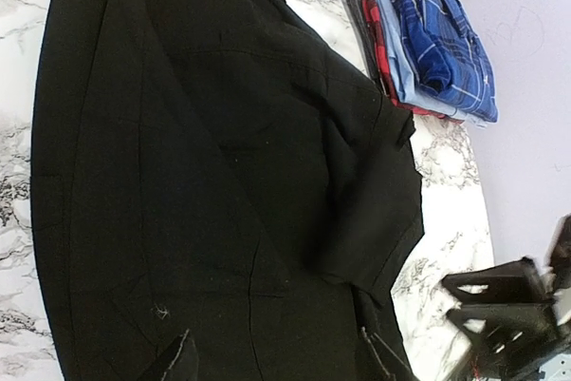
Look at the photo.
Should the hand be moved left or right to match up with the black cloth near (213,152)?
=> Left
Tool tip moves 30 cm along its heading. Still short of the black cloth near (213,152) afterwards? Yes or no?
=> No
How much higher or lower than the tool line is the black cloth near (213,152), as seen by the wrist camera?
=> Up 1.1 cm
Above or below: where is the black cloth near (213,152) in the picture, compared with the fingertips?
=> Above
